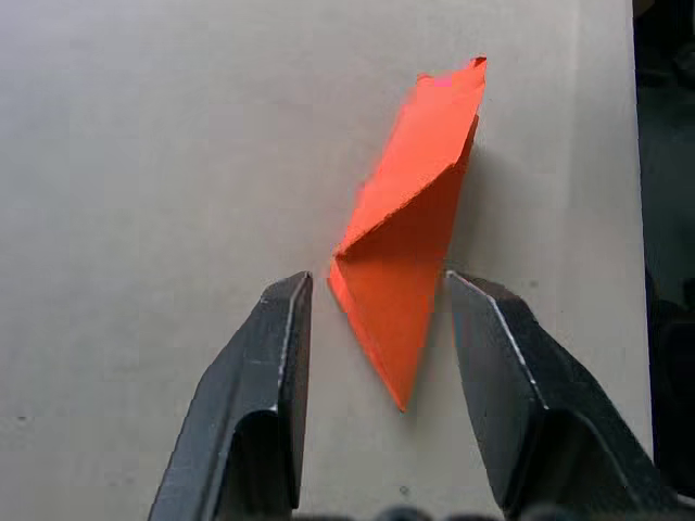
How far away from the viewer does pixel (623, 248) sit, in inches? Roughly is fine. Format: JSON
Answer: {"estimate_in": 8}
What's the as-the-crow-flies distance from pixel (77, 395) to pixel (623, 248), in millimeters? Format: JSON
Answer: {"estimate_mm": 237}
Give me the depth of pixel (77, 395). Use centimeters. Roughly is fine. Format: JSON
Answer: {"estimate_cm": 11}
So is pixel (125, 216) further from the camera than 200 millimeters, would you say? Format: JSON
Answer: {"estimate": false}
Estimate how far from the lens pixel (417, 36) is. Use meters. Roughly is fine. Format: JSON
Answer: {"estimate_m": 0.24}
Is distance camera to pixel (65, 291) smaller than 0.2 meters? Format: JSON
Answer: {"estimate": true}
